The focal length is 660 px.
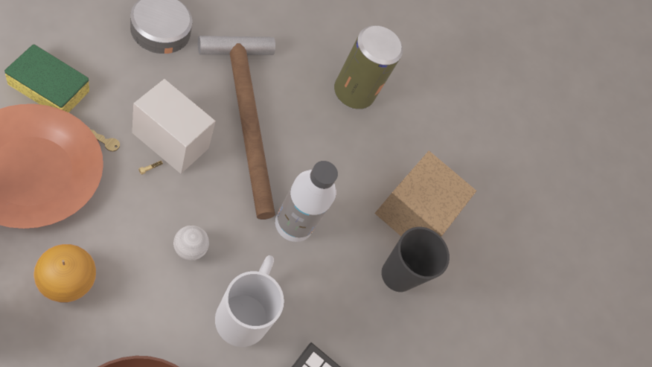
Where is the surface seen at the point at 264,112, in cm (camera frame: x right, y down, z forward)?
(-8.8, -10.2, 95.1)

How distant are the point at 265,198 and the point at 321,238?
0.309 feet

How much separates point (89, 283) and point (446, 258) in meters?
0.424

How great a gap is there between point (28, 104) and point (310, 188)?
37.6 centimetres

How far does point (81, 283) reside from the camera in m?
0.727

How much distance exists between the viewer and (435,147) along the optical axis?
39.71 inches

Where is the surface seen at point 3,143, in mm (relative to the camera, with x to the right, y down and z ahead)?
(-399, -50, 818)

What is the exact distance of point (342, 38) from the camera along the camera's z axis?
3.457 ft

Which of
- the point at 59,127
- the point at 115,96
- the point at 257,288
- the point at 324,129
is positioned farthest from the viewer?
the point at 324,129

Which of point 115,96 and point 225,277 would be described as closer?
point 225,277

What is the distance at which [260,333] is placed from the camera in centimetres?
75.2

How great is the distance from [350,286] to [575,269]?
1.166ft

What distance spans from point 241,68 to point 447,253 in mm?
387

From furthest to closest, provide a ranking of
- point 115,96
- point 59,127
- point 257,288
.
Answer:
point 115,96 → point 59,127 → point 257,288

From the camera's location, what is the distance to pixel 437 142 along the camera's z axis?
1.014 m

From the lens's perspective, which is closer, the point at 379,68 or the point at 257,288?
the point at 257,288

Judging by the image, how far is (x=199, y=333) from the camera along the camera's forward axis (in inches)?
30.99

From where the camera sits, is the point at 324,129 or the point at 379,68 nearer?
the point at 379,68

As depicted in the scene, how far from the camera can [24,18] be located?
910 millimetres

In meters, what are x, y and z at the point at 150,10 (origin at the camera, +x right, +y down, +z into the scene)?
(-0.247, -0.244, 0.932)

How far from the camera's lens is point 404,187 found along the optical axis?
2.877ft

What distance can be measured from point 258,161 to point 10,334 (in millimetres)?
359

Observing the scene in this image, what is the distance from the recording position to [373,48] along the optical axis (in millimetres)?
899
